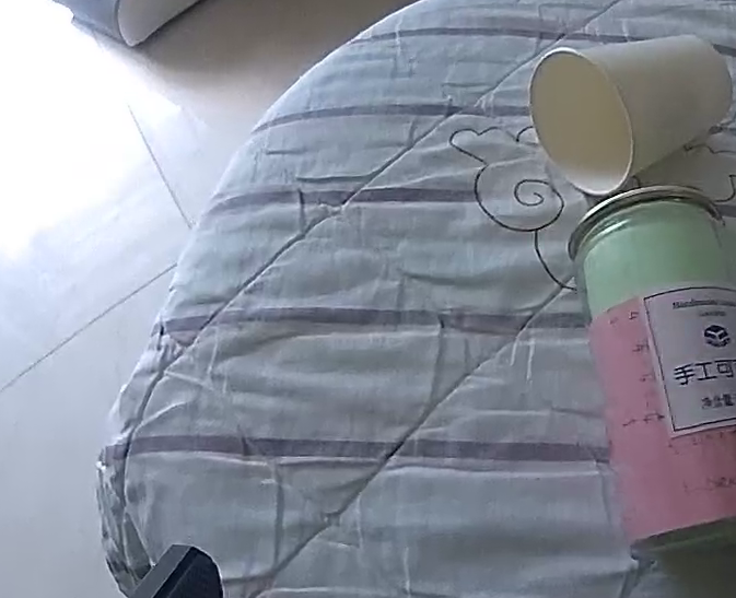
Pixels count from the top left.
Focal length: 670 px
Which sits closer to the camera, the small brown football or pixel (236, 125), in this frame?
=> Small brown football not found.
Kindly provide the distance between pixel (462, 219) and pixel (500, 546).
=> 15.5 cm.
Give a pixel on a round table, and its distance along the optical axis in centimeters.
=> (347, 425), 27.9 cm
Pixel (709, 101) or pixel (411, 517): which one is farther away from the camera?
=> Pixel (709, 101).
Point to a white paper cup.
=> (626, 108)
